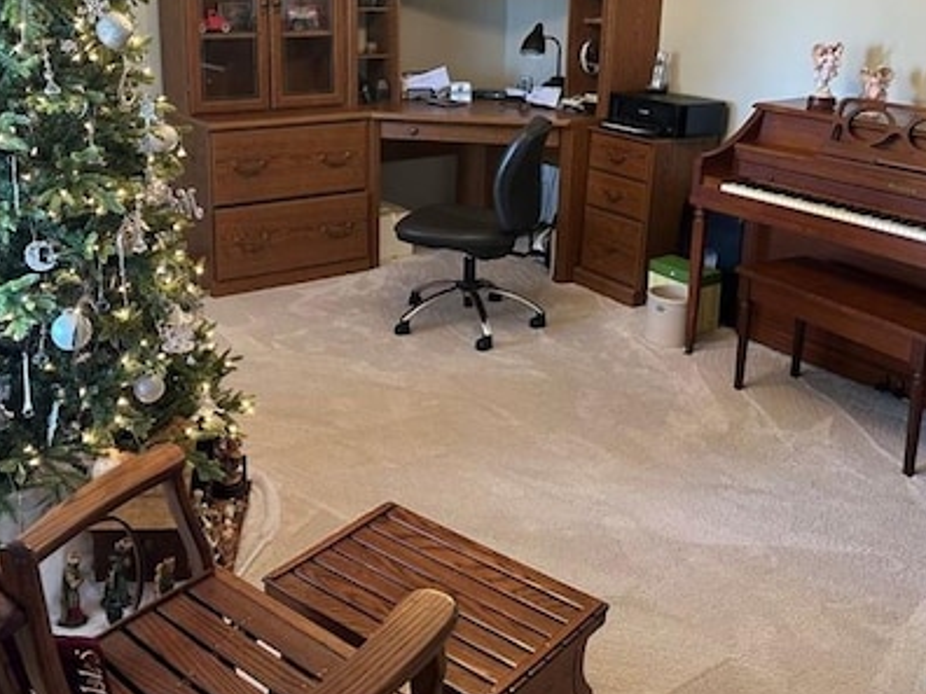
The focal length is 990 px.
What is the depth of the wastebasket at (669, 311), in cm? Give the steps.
Endpoints: (668, 282), (664, 347)
Real size: about 25.3 cm
Size in the image = sqrt((668 - 664)^2 + (347 - 282)^2) = 65 px
Depth = focal length * real size / size in the image = 990 * 25.3 / 65 = 385.3 cm
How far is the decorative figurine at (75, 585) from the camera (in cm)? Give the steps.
Endpoints: (75, 551), (73, 628)
Real size: about 17.3 cm
Size in the image = sqrt((75 - 73)^2 + (628 - 551)^2) = 77 px
Depth = focal length * real size / size in the image = 990 * 17.3 / 77 = 222.4 cm
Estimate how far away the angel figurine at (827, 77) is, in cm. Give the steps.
Endpoints: (829, 42), (828, 105)
Real size: about 23.1 cm
Size in the image = sqrt((829 - 828)^2 + (105 - 42)^2) = 63 px
Depth = focal length * real size / size in the image = 990 * 23.1 / 63 = 363.0 cm
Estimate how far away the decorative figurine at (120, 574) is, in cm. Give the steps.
Endpoints: (121, 537), (115, 623)
Real size: about 19.4 cm
Size in the image = sqrt((121 - 115)^2 + (623 - 537)^2) = 86 px
Depth = focal length * real size / size in the image = 990 * 19.4 / 86 = 223.3 cm
